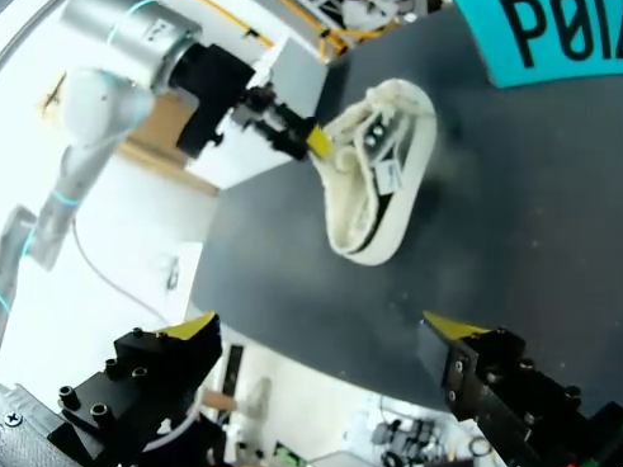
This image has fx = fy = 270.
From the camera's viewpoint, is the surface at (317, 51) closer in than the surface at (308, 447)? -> no
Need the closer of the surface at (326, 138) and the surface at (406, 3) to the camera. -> surface at (326, 138)
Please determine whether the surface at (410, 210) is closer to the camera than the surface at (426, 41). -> yes
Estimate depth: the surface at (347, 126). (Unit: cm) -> 31
